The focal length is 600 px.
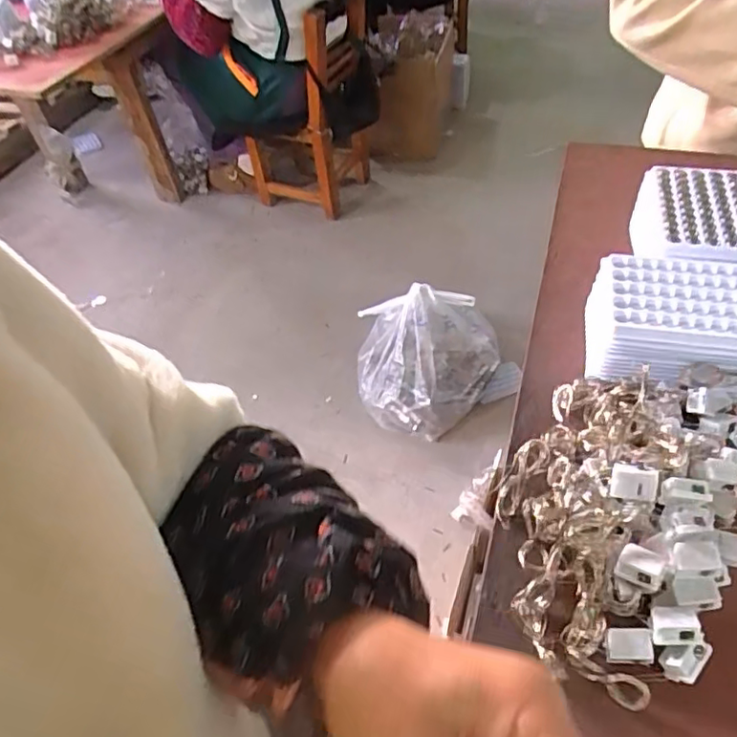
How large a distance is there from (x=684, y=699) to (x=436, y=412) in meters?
0.96

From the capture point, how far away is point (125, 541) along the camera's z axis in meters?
0.22

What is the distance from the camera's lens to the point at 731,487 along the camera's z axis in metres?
0.38

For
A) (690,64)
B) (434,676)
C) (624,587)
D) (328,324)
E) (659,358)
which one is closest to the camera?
(434,676)

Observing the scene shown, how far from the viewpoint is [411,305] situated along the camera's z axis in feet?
4.44

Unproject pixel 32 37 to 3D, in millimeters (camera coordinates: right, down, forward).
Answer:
(-789, -780, 1613)

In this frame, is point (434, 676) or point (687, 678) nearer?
point (434, 676)

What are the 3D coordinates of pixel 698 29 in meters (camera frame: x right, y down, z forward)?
(0.385, -0.392, 0.701)

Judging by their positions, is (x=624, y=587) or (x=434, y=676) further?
(x=624, y=587)

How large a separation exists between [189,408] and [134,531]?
4.50 inches

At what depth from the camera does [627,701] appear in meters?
0.32

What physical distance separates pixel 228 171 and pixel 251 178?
83 mm

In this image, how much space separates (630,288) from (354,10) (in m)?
1.54

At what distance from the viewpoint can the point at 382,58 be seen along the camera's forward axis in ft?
6.25

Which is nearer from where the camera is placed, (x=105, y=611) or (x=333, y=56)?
(x=105, y=611)

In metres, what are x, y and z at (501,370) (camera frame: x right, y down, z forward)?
(0.316, 0.007, 1.403)

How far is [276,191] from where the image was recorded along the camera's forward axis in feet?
6.60

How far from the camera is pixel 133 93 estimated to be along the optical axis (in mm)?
1872

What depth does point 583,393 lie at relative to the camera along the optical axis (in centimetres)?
45.1

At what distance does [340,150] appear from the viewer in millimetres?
1958

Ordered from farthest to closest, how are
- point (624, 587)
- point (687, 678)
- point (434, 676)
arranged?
1. point (624, 587)
2. point (687, 678)
3. point (434, 676)

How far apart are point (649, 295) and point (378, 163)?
1.82m

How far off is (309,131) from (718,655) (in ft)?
5.51
